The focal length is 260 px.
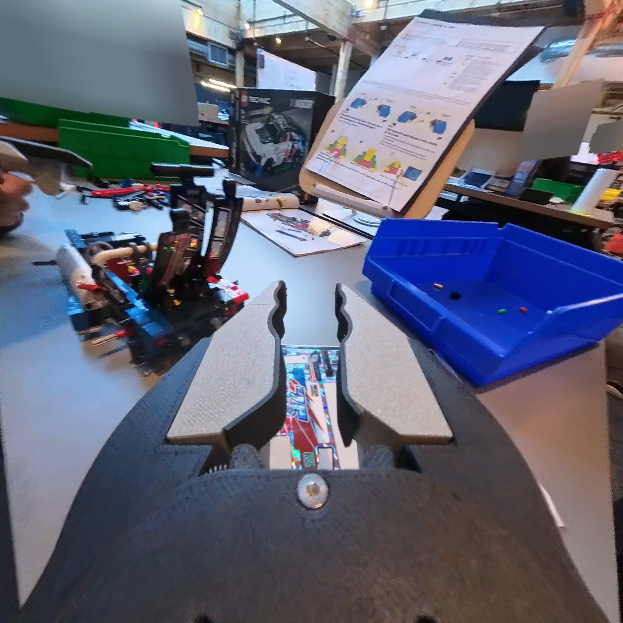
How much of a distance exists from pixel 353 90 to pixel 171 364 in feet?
2.363

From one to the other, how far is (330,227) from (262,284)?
0.320 m

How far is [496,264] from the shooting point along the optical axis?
467 millimetres

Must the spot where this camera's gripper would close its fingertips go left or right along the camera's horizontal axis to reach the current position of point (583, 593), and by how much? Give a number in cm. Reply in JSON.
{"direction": "right", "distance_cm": 4.4}

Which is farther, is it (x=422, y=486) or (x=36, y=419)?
(x=36, y=419)

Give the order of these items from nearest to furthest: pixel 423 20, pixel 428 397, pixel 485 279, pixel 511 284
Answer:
pixel 428 397, pixel 511 284, pixel 485 279, pixel 423 20

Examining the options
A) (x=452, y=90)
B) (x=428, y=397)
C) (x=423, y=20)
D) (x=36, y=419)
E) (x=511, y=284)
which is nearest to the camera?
(x=428, y=397)

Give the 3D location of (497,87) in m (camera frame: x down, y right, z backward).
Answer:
(-0.415, 0.344, -0.484)

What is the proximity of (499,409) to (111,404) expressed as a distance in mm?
314

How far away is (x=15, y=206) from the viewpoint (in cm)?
31.0

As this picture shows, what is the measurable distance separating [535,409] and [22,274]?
1.793ft

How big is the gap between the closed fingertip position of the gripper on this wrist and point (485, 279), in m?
0.465

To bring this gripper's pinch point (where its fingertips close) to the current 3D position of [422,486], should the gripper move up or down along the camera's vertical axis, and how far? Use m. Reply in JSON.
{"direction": "down", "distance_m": 0.048}

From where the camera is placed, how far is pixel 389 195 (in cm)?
54.2

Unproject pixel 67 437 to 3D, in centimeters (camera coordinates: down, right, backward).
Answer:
(7.8, -15.2, -16.3)

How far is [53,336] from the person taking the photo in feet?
0.742

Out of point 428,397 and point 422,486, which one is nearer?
point 422,486

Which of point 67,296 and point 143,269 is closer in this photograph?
point 143,269

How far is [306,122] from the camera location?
0.680 metres

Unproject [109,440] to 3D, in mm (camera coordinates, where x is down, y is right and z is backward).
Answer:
(31, -48, -62)

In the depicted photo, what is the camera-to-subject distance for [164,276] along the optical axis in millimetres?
173

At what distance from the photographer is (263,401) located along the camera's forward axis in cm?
7.1

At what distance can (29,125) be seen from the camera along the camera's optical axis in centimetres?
68.1

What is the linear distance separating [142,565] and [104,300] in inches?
9.22

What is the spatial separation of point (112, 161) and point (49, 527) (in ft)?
2.647

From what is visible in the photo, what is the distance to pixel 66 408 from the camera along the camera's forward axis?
17.8 centimetres

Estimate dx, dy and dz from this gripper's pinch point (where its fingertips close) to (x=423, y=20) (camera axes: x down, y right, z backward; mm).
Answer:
(-659, 260, -453)
